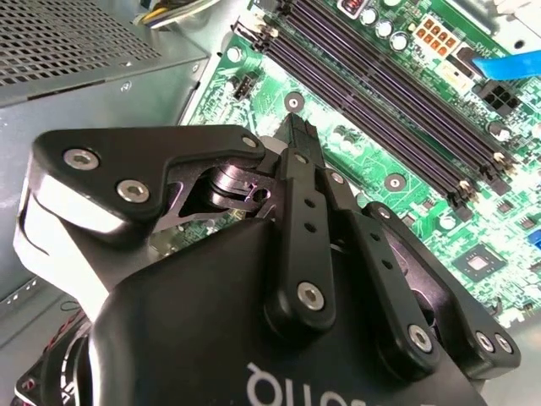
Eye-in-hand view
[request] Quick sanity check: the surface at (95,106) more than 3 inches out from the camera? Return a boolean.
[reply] True
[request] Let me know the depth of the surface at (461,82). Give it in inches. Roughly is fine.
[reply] 6
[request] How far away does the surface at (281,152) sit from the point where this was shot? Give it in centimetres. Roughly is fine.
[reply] 14
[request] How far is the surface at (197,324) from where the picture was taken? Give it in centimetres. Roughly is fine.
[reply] 6
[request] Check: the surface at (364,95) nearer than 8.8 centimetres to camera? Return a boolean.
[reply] False
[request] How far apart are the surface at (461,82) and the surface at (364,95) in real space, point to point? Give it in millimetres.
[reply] 45
